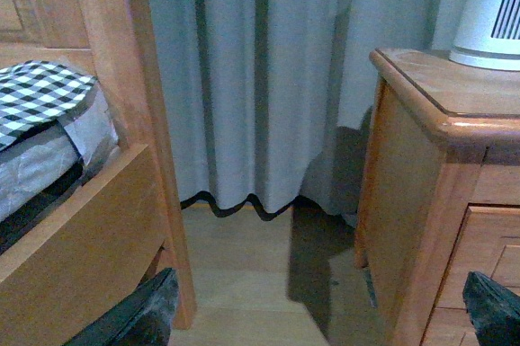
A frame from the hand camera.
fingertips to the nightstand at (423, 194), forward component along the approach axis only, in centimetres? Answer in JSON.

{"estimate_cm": 27.0}

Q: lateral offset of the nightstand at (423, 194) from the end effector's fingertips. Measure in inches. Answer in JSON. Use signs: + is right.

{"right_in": 5.5}

